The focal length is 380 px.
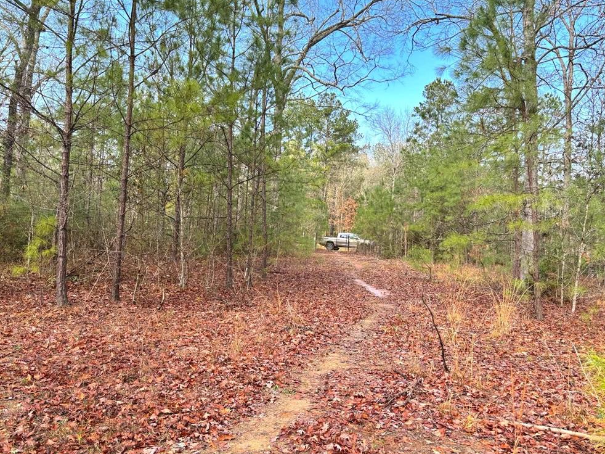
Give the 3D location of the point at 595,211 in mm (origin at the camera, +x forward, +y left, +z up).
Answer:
(7851, -6111, 328)

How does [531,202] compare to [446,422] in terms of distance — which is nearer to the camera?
[446,422]

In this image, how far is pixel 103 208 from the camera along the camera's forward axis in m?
12.2

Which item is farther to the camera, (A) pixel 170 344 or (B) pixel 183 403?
(A) pixel 170 344

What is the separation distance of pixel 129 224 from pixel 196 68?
6600 millimetres

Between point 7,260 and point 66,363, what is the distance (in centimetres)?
766

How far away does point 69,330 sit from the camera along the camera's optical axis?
6160 millimetres

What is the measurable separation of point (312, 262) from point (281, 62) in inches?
462

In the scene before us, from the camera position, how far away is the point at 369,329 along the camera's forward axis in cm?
759

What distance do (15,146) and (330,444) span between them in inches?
417

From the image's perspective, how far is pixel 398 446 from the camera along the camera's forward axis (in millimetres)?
3368

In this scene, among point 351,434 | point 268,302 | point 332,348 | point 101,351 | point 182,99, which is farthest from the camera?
point 268,302

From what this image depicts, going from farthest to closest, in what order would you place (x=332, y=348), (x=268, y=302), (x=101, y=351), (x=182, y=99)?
1. (x=268, y=302)
2. (x=182, y=99)
3. (x=332, y=348)
4. (x=101, y=351)

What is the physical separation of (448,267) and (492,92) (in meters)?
7.41

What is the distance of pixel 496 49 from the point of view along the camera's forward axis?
7.24 metres

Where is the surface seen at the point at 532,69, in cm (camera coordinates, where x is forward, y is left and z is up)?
(754, -462, 316)

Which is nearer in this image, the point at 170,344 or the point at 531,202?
the point at 170,344

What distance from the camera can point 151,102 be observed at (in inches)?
350

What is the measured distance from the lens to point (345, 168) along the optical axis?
131 ft

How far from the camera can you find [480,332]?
7.28 metres

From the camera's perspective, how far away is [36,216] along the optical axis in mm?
10331

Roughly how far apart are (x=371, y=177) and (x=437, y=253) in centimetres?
2504

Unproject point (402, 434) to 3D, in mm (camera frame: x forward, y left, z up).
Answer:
(3590, -948, -1963)
